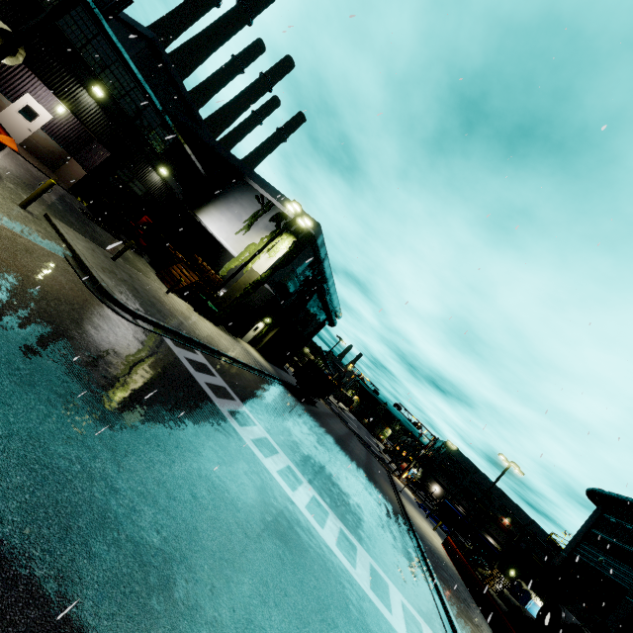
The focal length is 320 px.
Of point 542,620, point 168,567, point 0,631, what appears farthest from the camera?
point 542,620

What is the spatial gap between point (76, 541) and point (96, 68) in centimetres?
2236

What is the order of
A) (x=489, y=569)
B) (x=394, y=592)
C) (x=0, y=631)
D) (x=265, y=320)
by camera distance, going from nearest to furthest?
1. (x=0, y=631)
2. (x=394, y=592)
3. (x=265, y=320)
4. (x=489, y=569)

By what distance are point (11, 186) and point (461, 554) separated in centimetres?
3478

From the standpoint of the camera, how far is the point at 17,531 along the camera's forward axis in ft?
10.7

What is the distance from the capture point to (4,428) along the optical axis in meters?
4.05

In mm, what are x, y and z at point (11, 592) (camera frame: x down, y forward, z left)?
(2501, 2863, 2760)

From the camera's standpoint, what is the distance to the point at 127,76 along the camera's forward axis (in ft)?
58.9

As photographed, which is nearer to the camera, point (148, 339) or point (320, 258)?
point (148, 339)

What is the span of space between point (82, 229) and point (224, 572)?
51.8 feet

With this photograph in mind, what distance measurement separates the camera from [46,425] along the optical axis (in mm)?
4617

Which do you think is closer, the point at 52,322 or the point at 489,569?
the point at 52,322

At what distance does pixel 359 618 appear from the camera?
741 centimetres

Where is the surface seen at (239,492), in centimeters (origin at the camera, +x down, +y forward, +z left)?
(421, 759, 184)

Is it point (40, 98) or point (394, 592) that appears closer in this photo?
point (394, 592)

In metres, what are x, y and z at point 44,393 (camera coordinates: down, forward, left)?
(1.23, 5.07, 4.37)

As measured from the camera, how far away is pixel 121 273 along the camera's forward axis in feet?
44.5

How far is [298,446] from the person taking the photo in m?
15.8

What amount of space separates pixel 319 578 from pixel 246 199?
25224 mm

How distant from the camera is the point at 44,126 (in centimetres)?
1822

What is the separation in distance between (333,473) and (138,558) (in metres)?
14.8

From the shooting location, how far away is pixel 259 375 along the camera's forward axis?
2317 cm

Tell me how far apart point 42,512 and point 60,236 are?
11.0 meters
